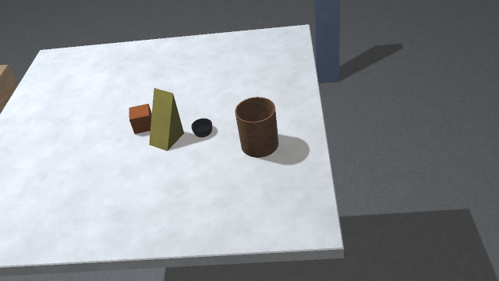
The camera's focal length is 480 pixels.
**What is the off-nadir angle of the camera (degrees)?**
48°

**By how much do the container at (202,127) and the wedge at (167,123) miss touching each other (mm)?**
19 mm

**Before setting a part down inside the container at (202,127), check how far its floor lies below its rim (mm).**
14 mm

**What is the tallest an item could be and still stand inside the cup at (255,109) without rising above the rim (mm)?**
88 mm

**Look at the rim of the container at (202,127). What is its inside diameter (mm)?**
40 mm

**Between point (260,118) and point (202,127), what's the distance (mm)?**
139 mm

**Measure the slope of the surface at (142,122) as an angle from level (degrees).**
90°

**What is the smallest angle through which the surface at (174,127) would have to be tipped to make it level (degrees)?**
90°

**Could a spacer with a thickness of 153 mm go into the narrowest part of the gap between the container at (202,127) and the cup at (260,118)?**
No

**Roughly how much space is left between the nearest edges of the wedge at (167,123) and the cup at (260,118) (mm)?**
135 mm

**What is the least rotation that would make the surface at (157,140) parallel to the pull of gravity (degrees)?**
29°

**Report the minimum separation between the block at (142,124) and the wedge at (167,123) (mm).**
20 mm

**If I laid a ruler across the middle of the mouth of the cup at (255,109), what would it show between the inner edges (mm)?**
74 mm

